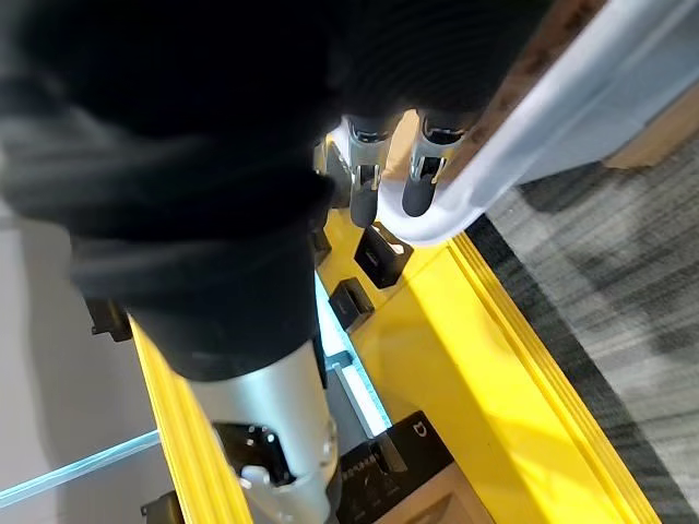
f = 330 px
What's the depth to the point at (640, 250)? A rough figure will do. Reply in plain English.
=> The point at (640, 250) lies at roughly 52cm from the camera.
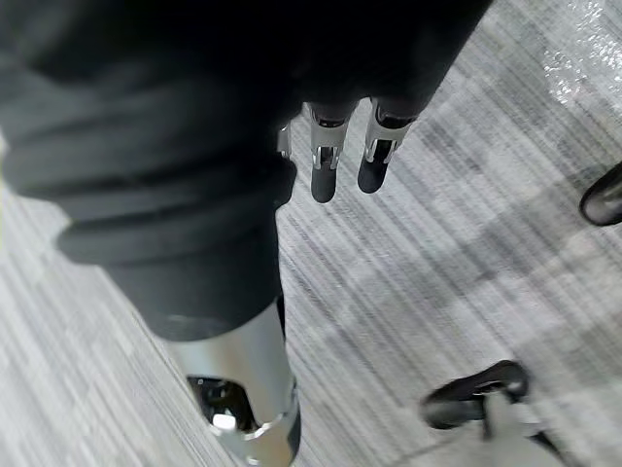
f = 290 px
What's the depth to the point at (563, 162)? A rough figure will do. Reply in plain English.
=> The point at (563, 162) lies at roughly 48cm from the camera.
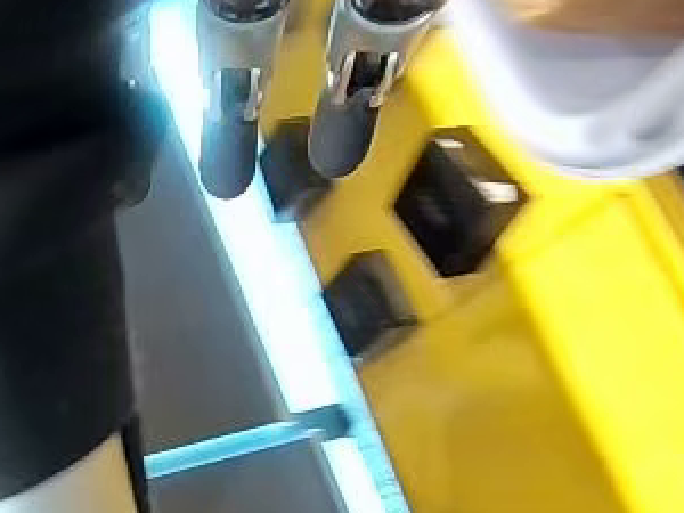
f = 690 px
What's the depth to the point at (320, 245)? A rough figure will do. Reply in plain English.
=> The point at (320, 245) lies at roughly 88cm from the camera.
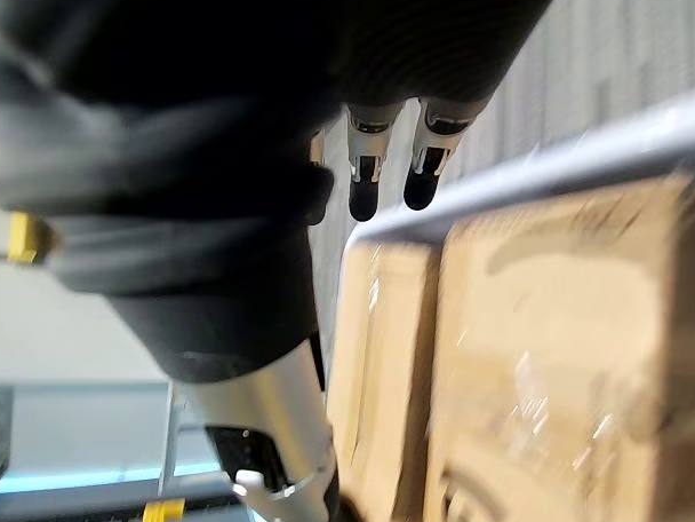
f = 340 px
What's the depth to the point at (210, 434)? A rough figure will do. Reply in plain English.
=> The point at (210, 434) lies at roughly 9cm from the camera.
